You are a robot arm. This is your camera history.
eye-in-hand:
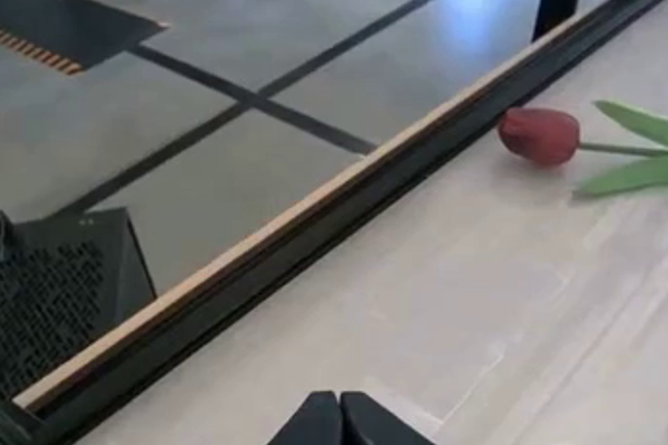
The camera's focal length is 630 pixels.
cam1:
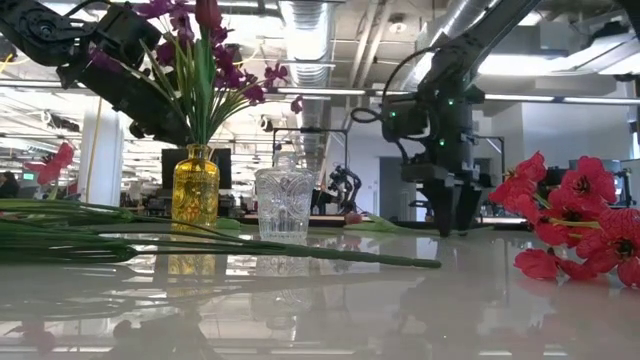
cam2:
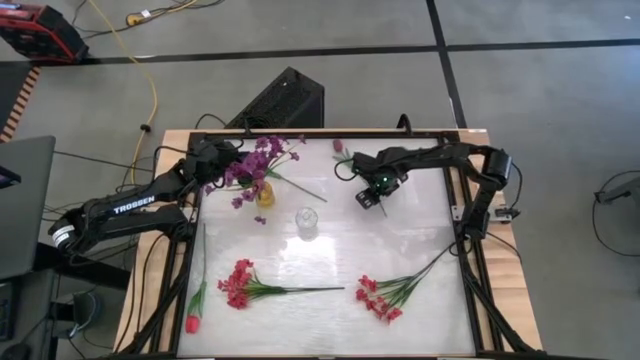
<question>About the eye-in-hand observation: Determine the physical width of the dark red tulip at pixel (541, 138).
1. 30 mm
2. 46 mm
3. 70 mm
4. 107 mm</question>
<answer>2. 46 mm</answer>
